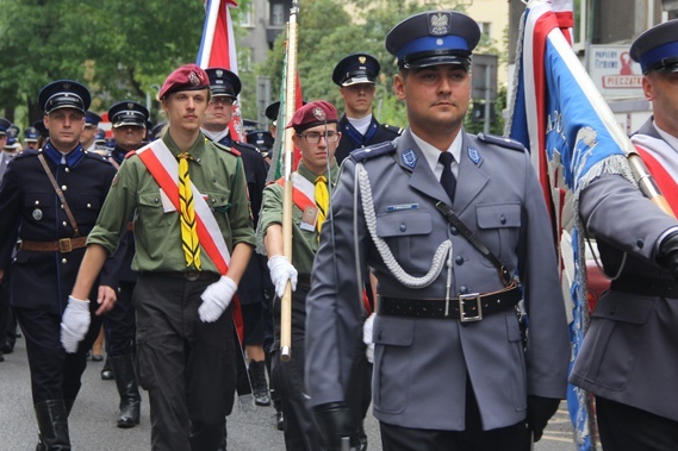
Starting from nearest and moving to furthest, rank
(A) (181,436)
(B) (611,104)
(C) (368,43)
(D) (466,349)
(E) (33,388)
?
(D) (466,349), (A) (181,436), (E) (33,388), (B) (611,104), (C) (368,43)

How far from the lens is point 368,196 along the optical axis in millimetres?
4574

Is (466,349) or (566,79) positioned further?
(566,79)

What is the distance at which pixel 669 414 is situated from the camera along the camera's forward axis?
14.4ft

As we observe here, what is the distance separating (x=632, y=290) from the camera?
453 centimetres

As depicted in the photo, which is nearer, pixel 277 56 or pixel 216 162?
pixel 216 162

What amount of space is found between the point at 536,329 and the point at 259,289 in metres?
4.77

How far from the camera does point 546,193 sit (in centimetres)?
568

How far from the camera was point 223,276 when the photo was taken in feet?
22.6

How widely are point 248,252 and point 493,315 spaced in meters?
2.76

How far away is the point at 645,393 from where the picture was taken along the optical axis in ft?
14.6

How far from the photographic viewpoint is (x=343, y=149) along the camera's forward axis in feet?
30.8

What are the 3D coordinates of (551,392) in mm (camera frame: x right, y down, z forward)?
(672, 528, 4502)

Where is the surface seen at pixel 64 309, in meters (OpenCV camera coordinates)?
(-1.55, 0.48, 7.96)

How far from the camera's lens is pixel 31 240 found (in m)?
8.27

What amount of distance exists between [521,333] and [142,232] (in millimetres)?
2872

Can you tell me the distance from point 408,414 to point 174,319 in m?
2.59

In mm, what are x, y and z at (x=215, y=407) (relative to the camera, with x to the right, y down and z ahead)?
(-604, 889, 6884)

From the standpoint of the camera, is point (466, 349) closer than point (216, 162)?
Yes

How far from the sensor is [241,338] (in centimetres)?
730

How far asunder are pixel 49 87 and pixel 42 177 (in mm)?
533

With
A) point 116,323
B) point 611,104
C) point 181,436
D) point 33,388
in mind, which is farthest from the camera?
point 611,104

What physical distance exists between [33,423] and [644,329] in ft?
20.9
